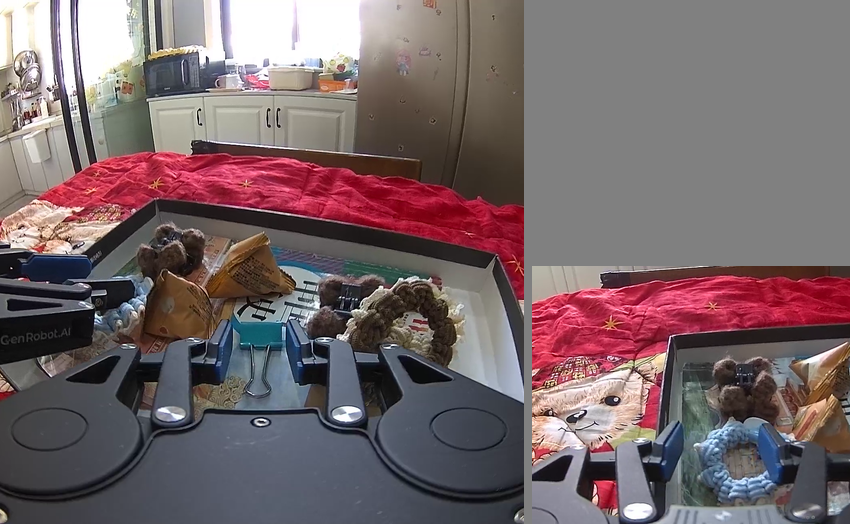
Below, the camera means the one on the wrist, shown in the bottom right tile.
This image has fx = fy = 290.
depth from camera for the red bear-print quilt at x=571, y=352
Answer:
31.6 cm, roughly.
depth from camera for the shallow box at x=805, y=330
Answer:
24.7 cm, roughly.
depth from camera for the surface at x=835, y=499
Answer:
15.3 cm, roughly.
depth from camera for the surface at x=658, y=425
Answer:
17.4 cm, roughly.
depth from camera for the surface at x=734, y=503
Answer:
15.1 cm, roughly.
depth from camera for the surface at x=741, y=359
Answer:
26.0 cm, roughly.
